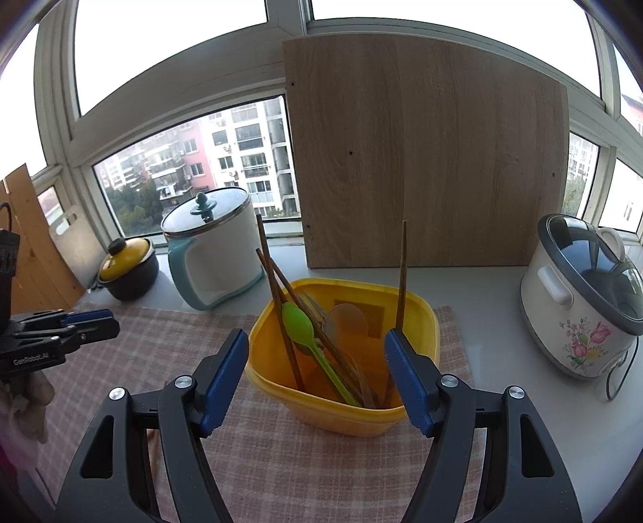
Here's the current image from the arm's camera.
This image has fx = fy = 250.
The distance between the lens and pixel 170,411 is 5.7 centimeters.
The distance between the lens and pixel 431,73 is 25.9 centimeters.
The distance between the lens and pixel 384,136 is 32.9 centimeters.
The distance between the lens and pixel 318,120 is 32.9 centimeters.
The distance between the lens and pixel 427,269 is 43.0 centimeters.
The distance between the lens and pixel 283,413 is 25.9 centimeters.
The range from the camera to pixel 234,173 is 51.6 centimeters.
